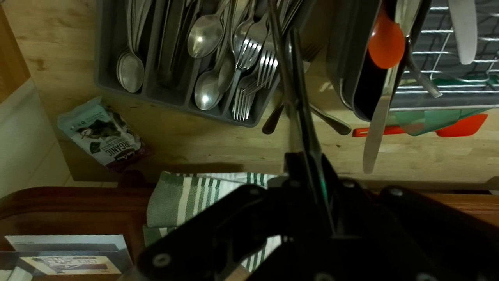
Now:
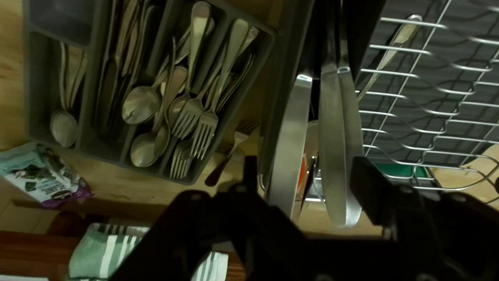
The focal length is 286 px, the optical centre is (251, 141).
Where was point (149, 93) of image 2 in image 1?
[214, 19]
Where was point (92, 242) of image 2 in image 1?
[168, 186]
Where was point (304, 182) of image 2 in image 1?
[398, 69]
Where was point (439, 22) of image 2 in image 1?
out of view
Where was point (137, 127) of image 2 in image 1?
[200, 65]
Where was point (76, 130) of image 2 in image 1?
[142, 72]
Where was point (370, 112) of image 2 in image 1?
[443, 10]
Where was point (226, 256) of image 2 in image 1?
hidden
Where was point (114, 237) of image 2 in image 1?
[189, 179]
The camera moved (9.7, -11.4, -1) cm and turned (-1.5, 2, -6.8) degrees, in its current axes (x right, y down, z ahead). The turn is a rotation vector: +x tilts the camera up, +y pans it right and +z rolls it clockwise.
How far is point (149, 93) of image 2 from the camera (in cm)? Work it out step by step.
Same point in image 1: (214, 19)
Lens distortion: small
Without the rotation = (214, 19) rotated by (1.5, -2, 6.8) degrees = (219, 5)
Shift in y = 5 - 93 = -88 px
Pixels from centre = 5 - 141 = -136 px
Depth = (focal length * move down - pixels from centre * move ahead) / shift = (286 * (-11.4) - (-136) * (-1)) / (-88) = (-3260.4 - 136) / (-88) = -3396.4 / (-88) = 38.6 cm
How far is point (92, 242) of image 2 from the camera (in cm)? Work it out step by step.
Same point in image 1: (168, 186)
Lens distortion: small
Without the rotation = (168, 186) rotated by (1.5, -2, 6.8) degrees = (153, 168)
Shift in y = 168 - 242 = -74 px
Pixels from centre = 168 - 141 = 27 px
Depth = (focal length * move down - pixels from centre * move ahead) / shift = (286 * (-11.4) - 27 * (-1)) / (-74) = (-3260.4 - (-27)) / (-74) = -3233.4 / (-74) = 43.7 cm
